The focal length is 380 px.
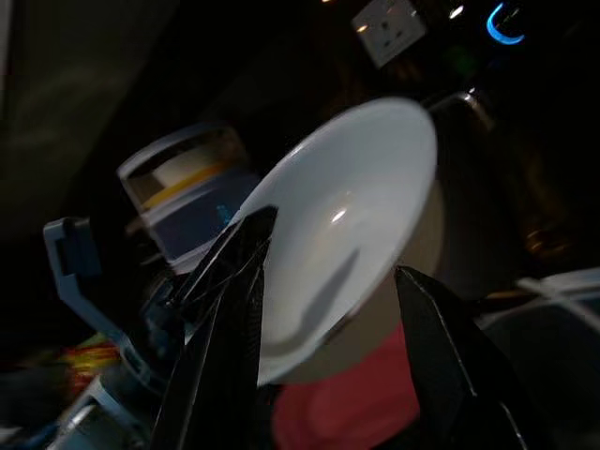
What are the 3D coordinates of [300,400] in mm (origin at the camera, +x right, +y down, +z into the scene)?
(2, 216, 445)

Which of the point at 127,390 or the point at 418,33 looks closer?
the point at 127,390

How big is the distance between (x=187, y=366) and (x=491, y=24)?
0.522m

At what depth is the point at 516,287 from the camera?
1.465ft

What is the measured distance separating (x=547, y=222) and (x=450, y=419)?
17.80 inches

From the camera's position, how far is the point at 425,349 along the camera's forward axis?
8.6 centimetres

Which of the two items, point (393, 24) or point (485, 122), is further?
point (393, 24)

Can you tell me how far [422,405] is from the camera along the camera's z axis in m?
0.083

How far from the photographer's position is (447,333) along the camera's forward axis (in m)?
0.078

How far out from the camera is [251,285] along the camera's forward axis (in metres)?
0.093

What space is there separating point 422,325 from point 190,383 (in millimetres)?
53

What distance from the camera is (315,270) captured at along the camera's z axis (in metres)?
0.239

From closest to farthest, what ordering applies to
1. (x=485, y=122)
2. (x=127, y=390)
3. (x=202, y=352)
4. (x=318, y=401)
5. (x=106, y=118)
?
(x=202, y=352) < (x=127, y=390) < (x=485, y=122) < (x=318, y=401) < (x=106, y=118)

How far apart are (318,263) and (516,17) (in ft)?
1.324

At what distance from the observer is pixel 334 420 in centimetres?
38.5

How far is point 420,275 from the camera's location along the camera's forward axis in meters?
0.099

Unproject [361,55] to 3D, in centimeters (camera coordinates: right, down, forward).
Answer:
(9.3, -24.2, 56.0)

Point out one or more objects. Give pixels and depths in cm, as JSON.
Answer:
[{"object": "bowl", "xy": [348, 226], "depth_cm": 23.9}]
